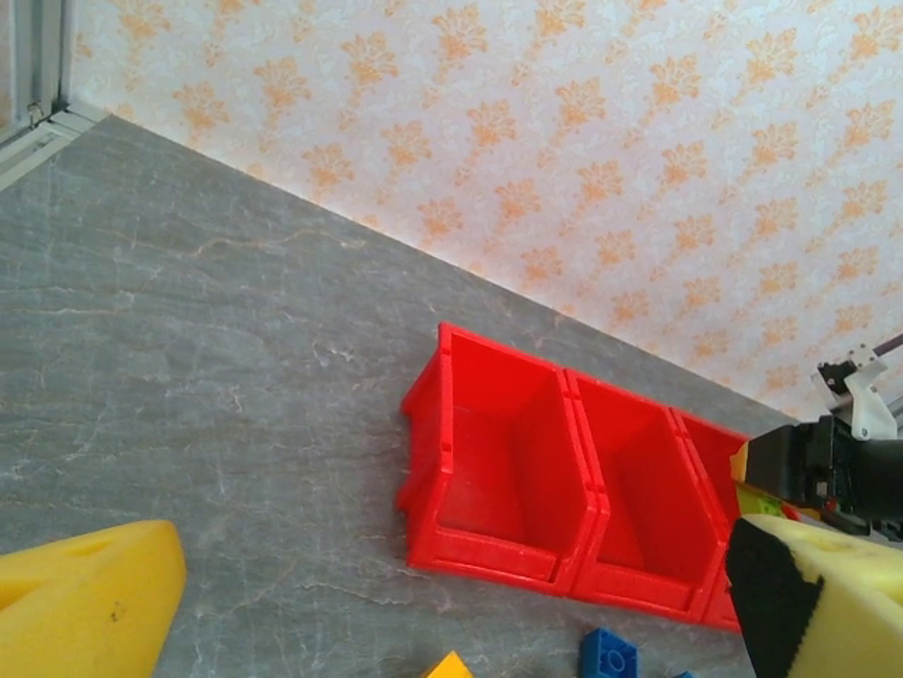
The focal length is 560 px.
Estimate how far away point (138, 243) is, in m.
0.463
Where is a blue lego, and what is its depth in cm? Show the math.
Pixel: (610, 657)
Endpoints: (579, 652), (638, 652)
Size in pixels = 638 - 579 = 59 px
Physical size ≈ 4.1 cm
Distance from the camera = focal length × physical size / size in pixels = 560 × 4.1 / 59 = 38.9 cm
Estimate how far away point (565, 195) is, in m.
0.650
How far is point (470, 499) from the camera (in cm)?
43.3
